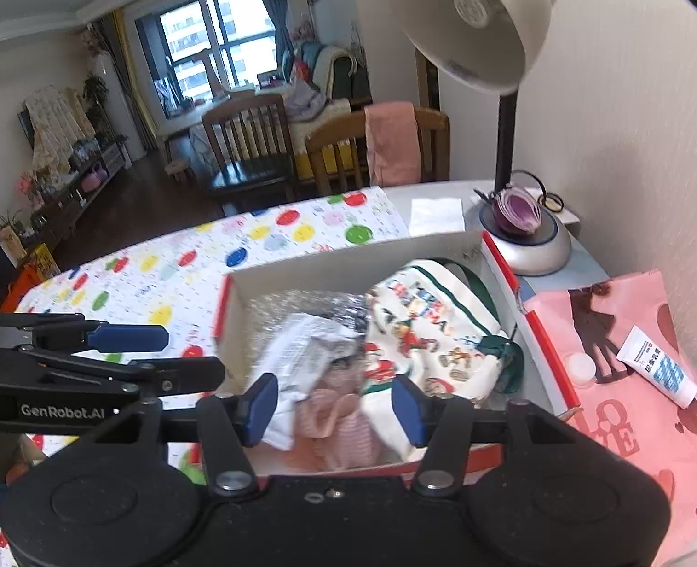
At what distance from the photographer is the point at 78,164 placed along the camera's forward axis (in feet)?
9.068

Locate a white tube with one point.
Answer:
(657,365)

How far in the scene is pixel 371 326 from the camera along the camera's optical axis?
0.271 metres

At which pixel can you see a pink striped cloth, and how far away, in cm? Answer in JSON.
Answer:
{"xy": [339, 420], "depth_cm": 22.8}

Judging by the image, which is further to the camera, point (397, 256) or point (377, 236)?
point (377, 236)

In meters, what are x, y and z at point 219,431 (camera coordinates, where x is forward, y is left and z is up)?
(0.076, 0.032, -0.037)

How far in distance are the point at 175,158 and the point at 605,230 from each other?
11.779ft

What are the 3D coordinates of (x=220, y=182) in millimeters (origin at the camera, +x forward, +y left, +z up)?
(1557, 623, 502)

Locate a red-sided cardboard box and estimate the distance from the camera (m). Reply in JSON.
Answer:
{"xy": [344, 259], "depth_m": 0.343}

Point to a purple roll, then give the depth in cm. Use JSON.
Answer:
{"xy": [516, 213], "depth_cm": 40.3}

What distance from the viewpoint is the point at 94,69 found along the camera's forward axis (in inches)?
113.38

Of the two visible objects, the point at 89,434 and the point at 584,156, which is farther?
the point at 584,156

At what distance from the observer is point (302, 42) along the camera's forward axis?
3542mm

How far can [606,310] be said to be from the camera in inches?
12.47

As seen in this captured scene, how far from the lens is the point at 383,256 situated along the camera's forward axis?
344 mm

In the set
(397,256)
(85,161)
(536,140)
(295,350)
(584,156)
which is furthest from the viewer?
(85,161)

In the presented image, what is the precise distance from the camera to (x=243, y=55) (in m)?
3.710

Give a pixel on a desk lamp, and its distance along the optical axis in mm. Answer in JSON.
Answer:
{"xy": [505, 125], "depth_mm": 396}

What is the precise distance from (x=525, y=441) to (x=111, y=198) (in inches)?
160.57

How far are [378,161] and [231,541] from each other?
3.430ft

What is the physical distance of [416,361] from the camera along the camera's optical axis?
0.227m

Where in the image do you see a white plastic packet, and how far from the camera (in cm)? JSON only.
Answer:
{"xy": [298, 351], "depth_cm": 24.1}

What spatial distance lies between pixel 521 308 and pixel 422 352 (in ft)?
0.341
